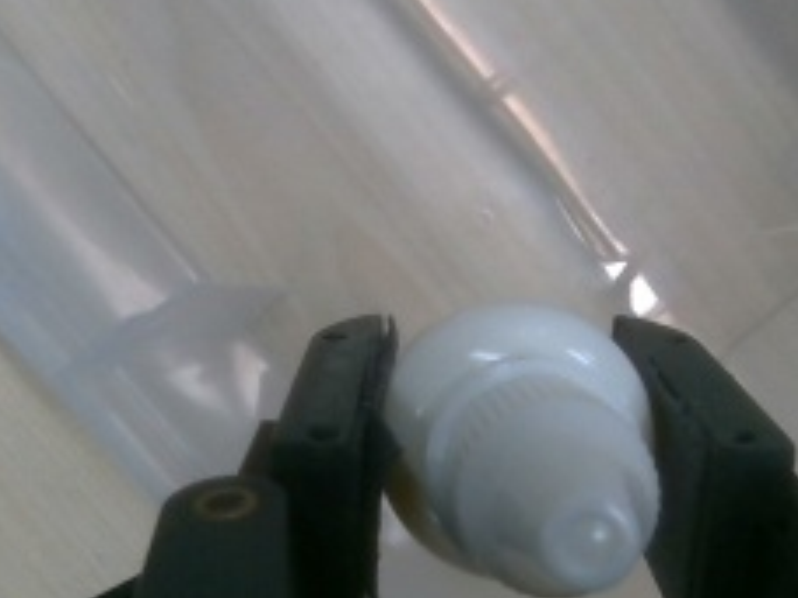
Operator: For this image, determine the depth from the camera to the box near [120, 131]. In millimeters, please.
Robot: approx. 206 mm
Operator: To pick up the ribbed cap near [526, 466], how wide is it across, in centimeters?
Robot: approx. 2.2 cm
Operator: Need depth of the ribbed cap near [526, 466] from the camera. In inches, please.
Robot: approx. 2.8 in
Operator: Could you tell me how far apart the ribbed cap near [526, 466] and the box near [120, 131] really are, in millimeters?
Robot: approx. 176 mm
